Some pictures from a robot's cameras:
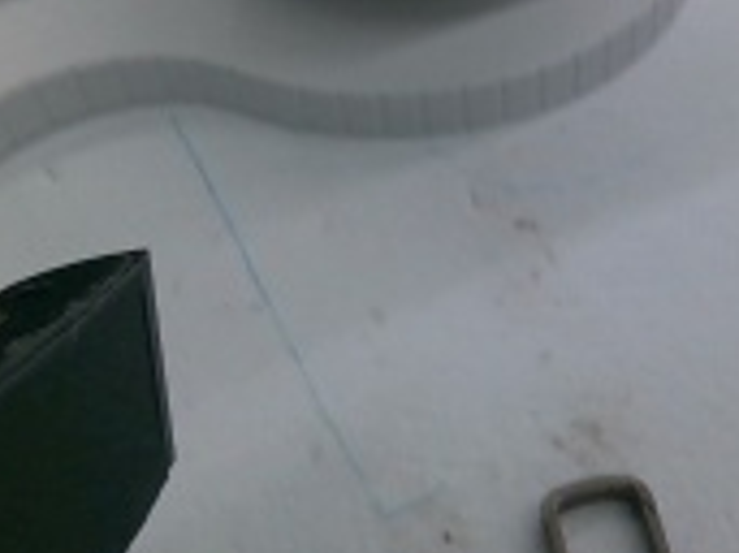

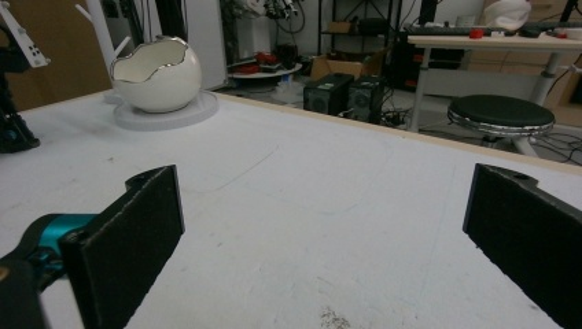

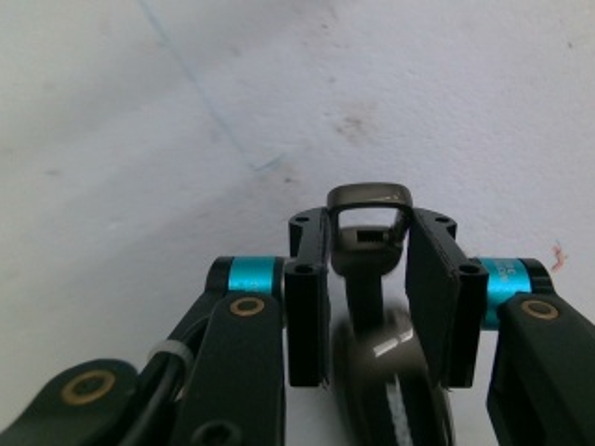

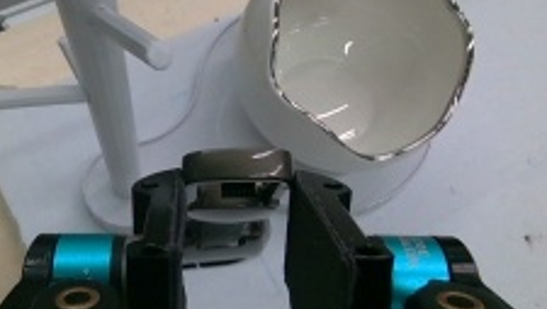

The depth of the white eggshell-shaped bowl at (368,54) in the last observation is 36.7 centimetres.
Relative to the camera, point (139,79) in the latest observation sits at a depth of 36.8 centimetres.
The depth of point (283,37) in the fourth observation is 35.9 centimetres.
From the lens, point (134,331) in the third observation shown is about 15.6 centimetres away.
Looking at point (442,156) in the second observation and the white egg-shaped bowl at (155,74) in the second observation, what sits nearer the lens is point (442,156) in the second observation.
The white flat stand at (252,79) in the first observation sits 24.4 centimetres from the camera.
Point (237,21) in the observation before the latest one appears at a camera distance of 15.6 centimetres.
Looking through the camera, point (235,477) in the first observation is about 19.3 centimetres away.
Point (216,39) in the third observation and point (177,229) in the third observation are 7.3 centimetres apart.
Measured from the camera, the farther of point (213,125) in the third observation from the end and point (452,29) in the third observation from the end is point (452,29) in the third observation from the end.
